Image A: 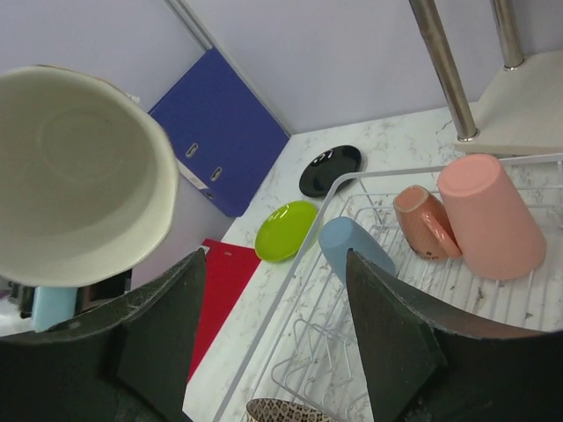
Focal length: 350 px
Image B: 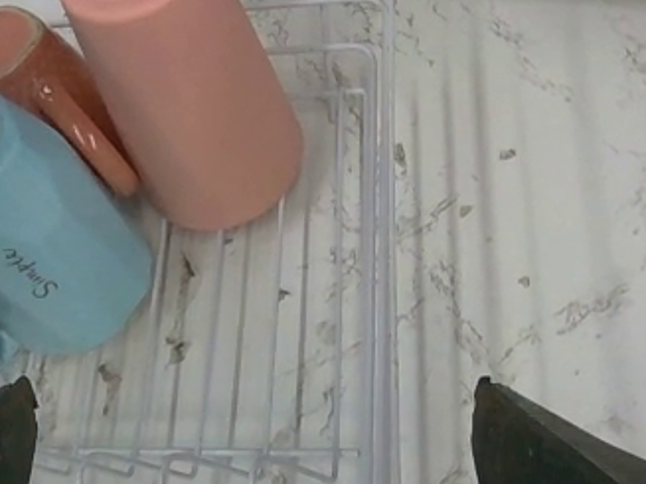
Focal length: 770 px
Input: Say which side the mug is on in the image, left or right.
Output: left
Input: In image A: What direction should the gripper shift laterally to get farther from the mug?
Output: left
